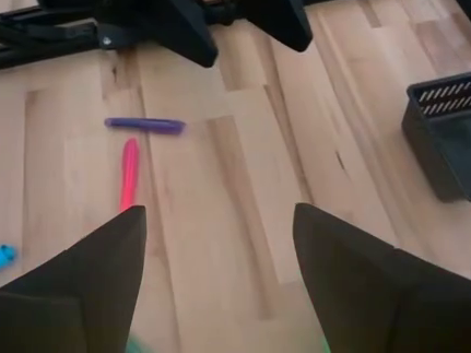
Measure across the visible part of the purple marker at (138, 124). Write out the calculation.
Physical size ≈ 8.7 cm
Edges: (105, 123), (183, 127)
Apparent size = √((183 - 105)² + (127 - 123)²) = 78 px
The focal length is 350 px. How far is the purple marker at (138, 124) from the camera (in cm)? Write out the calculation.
Distance = focal length · physical size / apparent size = 350 · 8.7 / 78 = 39.0 cm
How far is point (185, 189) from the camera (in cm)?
35.3
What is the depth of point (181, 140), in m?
0.376
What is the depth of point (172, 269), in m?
0.322
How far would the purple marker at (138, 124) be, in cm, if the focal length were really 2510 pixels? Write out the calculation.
Distance = focal length · physical size / apparent size = 2510 · 8.7 / 78 = 280.0 cm
